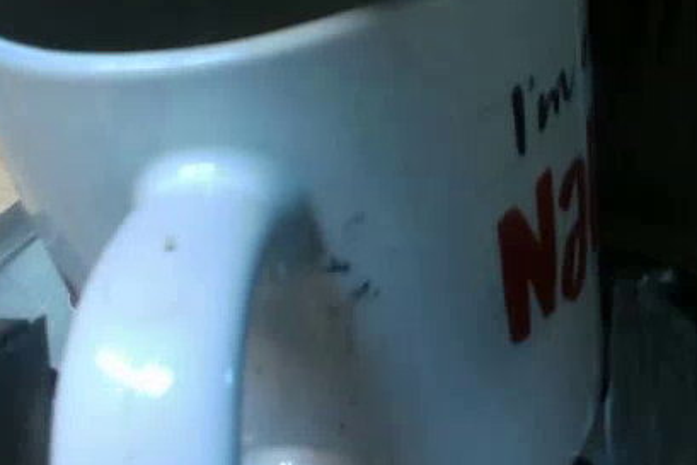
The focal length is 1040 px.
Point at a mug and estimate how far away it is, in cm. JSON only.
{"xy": [273, 72], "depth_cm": 9.9}
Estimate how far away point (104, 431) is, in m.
0.09
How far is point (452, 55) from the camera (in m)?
0.10
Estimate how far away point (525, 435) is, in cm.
14.5
